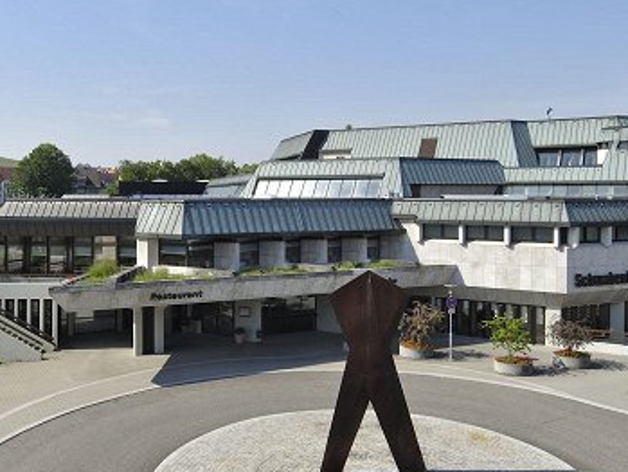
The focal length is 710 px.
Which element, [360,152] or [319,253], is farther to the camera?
[360,152]

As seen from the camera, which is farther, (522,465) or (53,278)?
(53,278)

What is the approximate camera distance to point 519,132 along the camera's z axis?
2289 inches

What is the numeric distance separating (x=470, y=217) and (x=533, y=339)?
780 centimetres

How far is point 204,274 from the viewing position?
37.7 metres

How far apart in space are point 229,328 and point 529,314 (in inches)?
699

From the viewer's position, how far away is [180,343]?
1619 inches

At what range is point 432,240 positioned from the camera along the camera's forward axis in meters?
45.1

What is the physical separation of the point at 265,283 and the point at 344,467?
57.0 ft

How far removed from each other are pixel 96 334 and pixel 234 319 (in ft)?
28.8

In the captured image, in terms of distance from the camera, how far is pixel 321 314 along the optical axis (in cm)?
4547

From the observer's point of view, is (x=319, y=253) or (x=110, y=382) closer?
(x=110, y=382)

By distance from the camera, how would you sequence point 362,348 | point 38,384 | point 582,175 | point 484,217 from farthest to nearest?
1. point 582,175
2. point 484,217
3. point 38,384
4. point 362,348

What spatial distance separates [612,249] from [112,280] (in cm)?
2763

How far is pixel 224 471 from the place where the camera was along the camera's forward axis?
852 inches

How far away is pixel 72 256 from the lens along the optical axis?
44307 millimetres

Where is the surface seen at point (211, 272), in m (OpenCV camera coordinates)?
(-5.54, 1.98, 38.03)

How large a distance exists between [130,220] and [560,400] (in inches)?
1033

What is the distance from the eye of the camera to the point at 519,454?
23810 mm

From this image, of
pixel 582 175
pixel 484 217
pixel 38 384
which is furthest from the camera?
pixel 582 175

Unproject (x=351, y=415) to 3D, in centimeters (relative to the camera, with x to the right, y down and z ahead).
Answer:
(104, 512, 2079)

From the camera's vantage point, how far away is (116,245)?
44.8 metres

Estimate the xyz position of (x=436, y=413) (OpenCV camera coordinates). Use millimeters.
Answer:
(4733, 6928, 28662)
